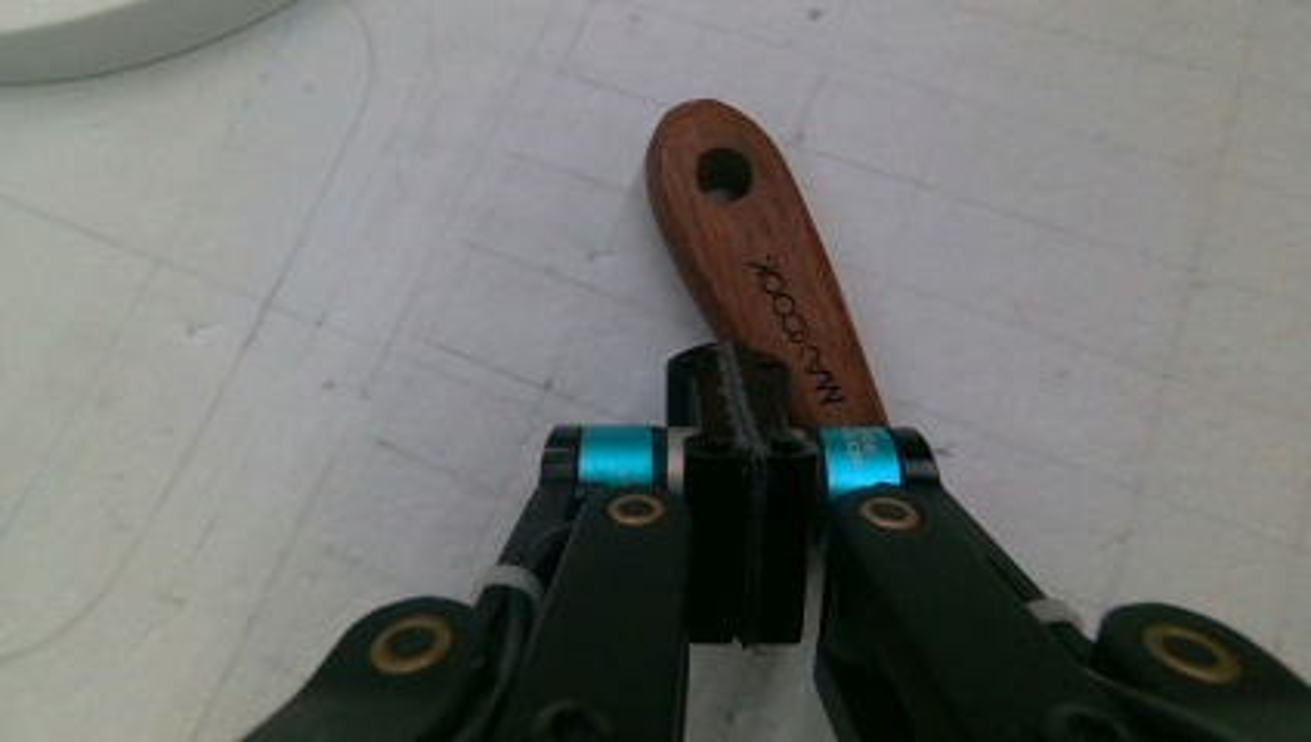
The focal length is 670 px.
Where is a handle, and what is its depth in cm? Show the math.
Pixel: (731, 211)
Opposite edges: (698, 302), (820, 248)
Apparent span = sqrt((820 - 698)^2 + (302 - 248)^2) = 133 px
Actual span ≈ 2.2 cm
Depth = focal length * actual span / apparent span = 670 * 2.2 / 133 = 11.1 cm
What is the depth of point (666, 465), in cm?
7.8
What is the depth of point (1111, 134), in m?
0.119
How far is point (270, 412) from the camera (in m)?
0.118
